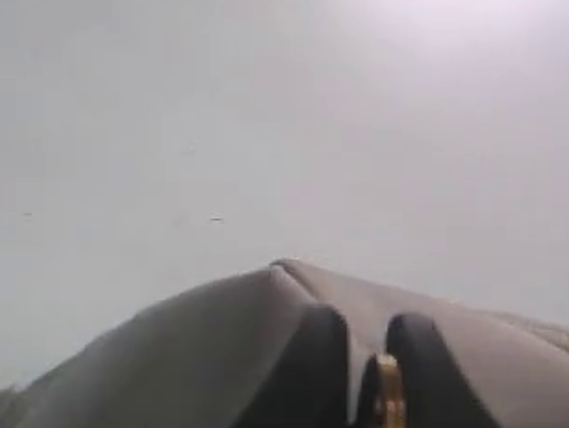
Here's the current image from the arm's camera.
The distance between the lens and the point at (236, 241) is 15.5in.
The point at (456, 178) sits 17.4in from the camera.
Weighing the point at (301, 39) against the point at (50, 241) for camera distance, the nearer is the point at (50, 241).
